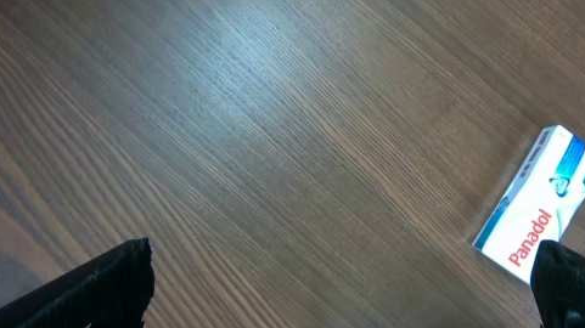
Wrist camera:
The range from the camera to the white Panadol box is 30.9 cm.
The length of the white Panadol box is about 11.9 cm.
